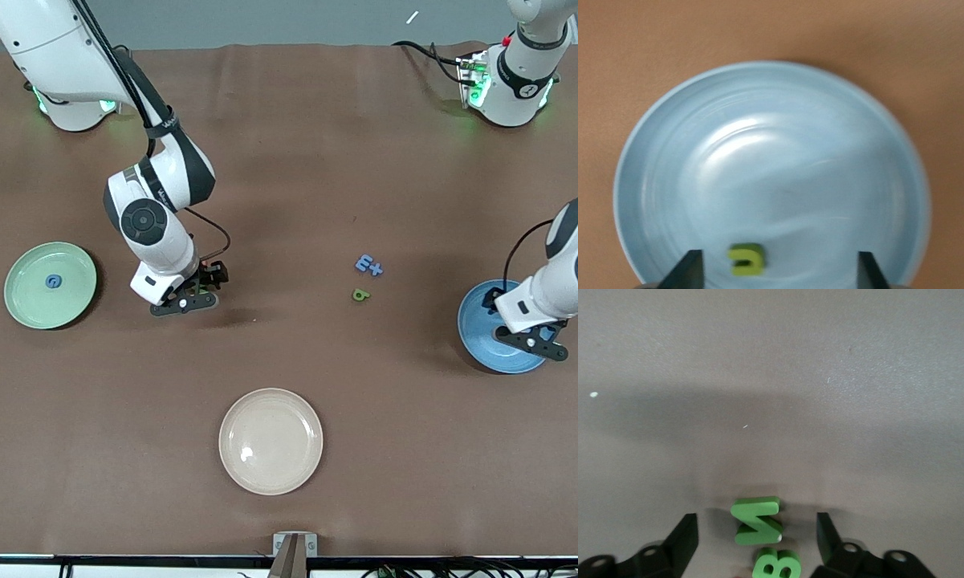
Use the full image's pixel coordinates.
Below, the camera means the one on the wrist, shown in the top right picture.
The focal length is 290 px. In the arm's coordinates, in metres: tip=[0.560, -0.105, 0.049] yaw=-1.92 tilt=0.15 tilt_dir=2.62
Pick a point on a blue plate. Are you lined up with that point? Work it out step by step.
Blue plate: pixel (652, 164)
Where the gripper would land: (785, 230)
Error right in the picture ≈ -0.087 m
Error up in the picture ≈ 0.052 m
Picture right, in the arm's axes = (cos(yaw), sin(yaw)) = (cos(-1.92), sin(-1.92)) = (-0.342, -0.940)
Picture up, in the arm's axes = (-sin(yaw), cos(yaw)) = (0.940, -0.342)
Move = error right × picture right + error up × picture up = -0.087 × (-0.342, -0.940) + 0.052 × (0.940, -0.342) = (0.079, 0.064) m
Goal = tip + move = (0.560, -0.105) + (0.079, 0.064) = (0.639, -0.041) m
Length of the move = √(0.079² + 0.064²) = 0.102 m
Lined up (within 0.02 m)? 0.102 ≥ 0.02, so no
